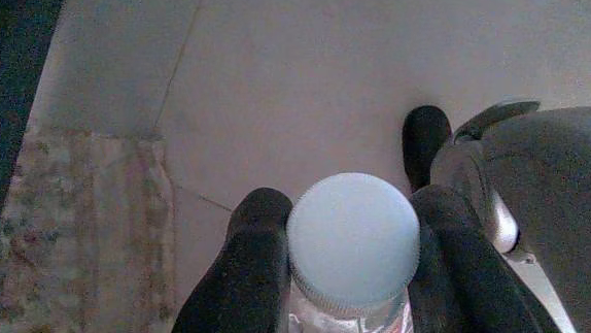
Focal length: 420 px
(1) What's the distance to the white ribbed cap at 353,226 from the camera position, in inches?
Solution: 3.3
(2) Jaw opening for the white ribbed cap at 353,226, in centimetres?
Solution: 2.6
